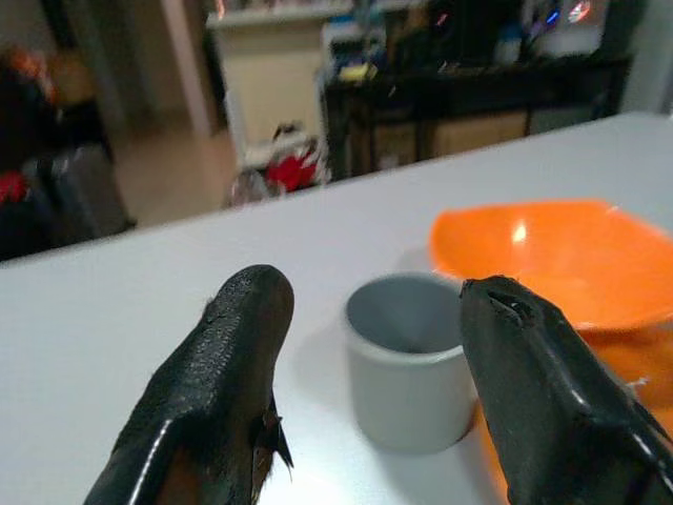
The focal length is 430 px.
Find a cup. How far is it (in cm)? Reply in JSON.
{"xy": [407, 316], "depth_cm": 29.5}
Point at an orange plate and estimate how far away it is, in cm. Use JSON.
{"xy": [587, 257], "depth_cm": 38.0}
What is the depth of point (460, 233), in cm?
41.1
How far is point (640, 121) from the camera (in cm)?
90.0
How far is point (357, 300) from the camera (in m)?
0.29
